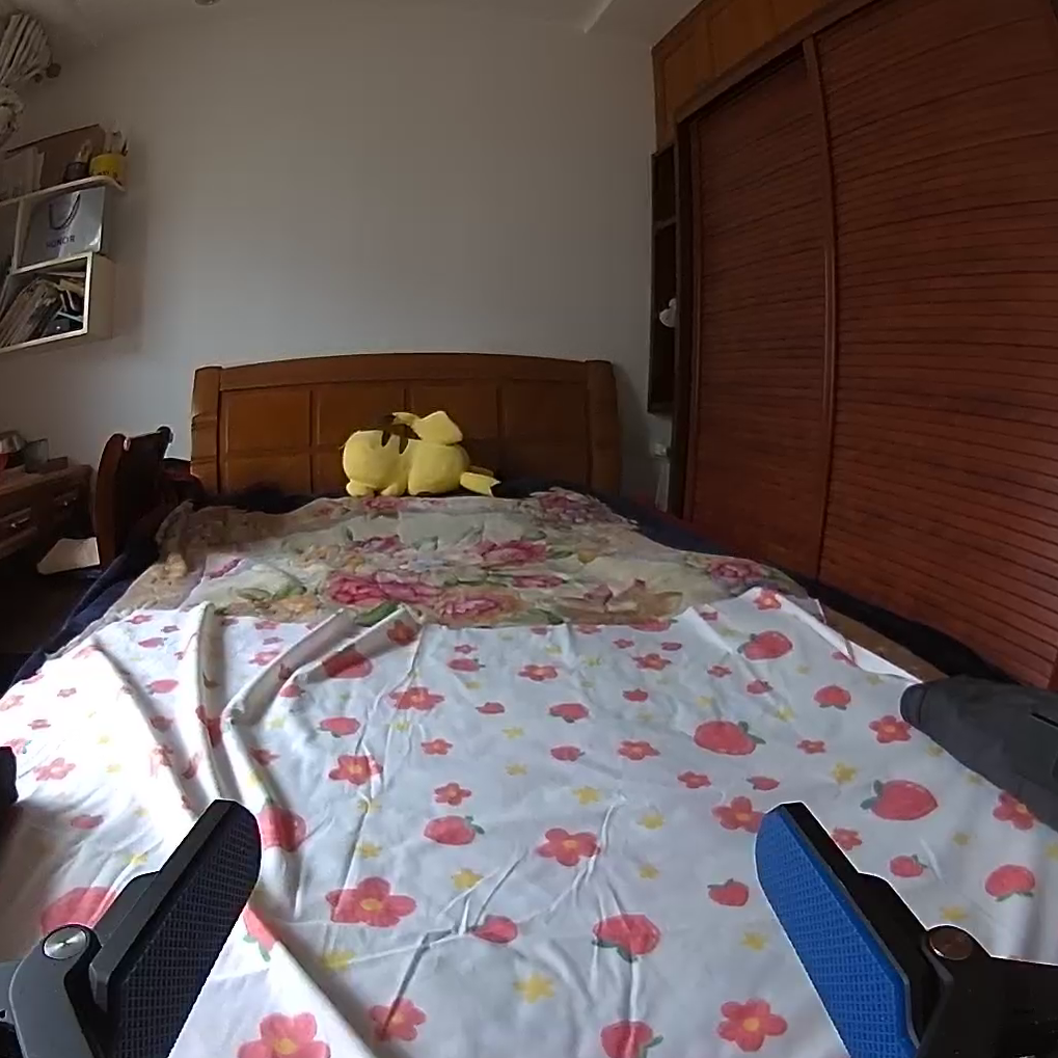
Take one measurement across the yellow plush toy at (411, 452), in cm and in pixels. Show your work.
Actual size: about 34.8 cm
Endpoints: (343, 454), (465, 452)
Size in the image = sqrt((465 - 343)^2 + (454 - 452)^2) = 122 px
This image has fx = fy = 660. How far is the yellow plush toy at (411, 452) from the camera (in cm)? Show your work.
Depth = focal length * actual size / size in the image = 660 * 34.8 / 122 = 188.3 cm
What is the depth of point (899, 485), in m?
1.079
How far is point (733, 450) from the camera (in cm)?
175.1
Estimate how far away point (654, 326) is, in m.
2.256
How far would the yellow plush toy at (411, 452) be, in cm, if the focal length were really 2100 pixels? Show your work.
Depth = focal length * actual size / size in the image = 2100 * 34.8 / 122 = 599.0 cm
